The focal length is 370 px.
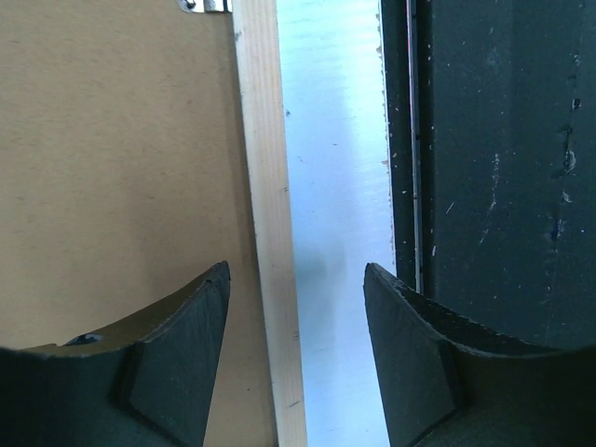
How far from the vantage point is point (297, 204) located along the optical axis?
6.42 inches

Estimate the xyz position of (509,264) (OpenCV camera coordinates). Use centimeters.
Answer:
(10.5, 1.8, 18.2)

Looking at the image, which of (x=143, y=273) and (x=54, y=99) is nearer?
(x=54, y=99)

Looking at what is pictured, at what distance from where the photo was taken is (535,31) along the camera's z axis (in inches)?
5.85

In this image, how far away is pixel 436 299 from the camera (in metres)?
0.18

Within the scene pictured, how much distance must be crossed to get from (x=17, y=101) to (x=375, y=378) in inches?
8.04

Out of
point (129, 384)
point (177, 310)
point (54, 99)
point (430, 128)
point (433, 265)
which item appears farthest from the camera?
point (433, 265)

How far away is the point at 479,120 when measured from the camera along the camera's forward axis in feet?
0.52

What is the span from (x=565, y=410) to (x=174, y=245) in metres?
0.14

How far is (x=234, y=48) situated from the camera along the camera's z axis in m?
0.14

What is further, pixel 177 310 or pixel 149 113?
pixel 149 113

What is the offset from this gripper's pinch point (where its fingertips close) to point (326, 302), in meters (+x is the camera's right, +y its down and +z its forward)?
(0.014, 0.019, 0.031)

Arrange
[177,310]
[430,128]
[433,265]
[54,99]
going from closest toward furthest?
[177,310] → [54,99] → [430,128] → [433,265]

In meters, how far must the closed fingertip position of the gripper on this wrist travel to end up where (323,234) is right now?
0.03

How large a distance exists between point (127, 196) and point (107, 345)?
9.1 cm

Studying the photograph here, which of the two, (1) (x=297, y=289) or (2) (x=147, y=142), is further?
(1) (x=297, y=289)

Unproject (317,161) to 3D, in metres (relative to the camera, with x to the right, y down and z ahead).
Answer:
(0.007, -0.029, 0.158)

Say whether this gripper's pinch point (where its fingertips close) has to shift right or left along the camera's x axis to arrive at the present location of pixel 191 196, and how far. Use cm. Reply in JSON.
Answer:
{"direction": "left", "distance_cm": 4.3}

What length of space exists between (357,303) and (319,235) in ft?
0.14

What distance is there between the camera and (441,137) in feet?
0.52

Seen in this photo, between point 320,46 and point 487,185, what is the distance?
97 mm

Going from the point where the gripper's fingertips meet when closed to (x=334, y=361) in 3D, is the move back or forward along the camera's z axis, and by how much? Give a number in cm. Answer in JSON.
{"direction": "forward", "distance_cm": 4.2}

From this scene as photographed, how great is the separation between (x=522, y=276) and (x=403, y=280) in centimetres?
6.3

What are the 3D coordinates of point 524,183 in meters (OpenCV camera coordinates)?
(0.105, -0.021, 0.169)

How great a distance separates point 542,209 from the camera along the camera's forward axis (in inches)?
6.87

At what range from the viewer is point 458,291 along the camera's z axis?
183 mm

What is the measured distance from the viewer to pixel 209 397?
11.4cm
